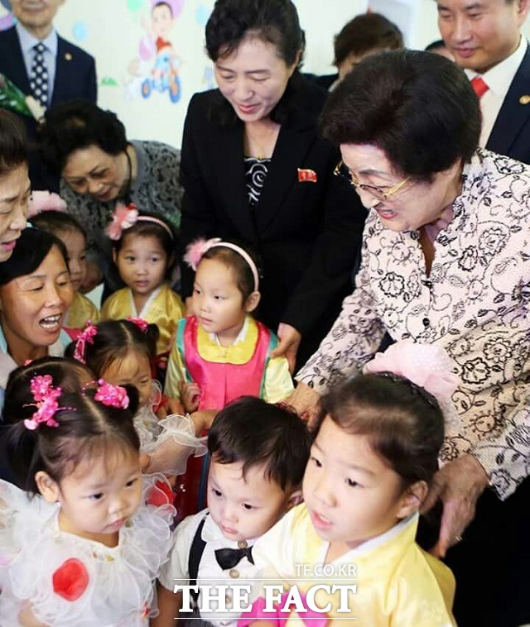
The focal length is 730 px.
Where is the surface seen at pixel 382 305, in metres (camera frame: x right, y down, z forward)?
(0.27, -0.02, 1.68)

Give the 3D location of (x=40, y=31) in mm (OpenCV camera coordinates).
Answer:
(-942, -1189, 3090)

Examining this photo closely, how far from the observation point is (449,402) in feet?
4.27

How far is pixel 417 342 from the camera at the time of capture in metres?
1.55

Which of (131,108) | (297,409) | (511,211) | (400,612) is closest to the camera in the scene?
(400,612)

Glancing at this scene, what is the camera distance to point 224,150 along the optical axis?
2.22 metres

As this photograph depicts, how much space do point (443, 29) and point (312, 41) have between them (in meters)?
2.28

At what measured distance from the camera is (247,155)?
2.25m

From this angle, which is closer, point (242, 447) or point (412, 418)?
point (412, 418)

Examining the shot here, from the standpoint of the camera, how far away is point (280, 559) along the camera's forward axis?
1.36 m

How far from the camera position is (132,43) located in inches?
143

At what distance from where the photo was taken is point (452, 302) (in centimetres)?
152

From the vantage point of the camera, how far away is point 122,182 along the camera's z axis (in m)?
2.66

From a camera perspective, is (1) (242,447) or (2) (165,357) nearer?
(1) (242,447)

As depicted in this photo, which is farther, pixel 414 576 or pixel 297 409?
pixel 297 409

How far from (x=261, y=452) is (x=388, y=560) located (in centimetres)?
39

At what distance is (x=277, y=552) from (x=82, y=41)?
283 cm

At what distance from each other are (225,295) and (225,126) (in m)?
0.51

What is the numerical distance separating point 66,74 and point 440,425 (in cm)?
259

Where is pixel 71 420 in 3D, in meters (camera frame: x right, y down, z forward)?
(-0.39, 0.22, 1.47)

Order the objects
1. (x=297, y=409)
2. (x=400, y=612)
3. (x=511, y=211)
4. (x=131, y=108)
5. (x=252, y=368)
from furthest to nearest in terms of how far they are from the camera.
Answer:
(x=131, y=108)
(x=252, y=368)
(x=297, y=409)
(x=511, y=211)
(x=400, y=612)

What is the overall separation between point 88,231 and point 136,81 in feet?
4.46

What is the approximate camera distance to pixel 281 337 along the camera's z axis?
87.4 inches
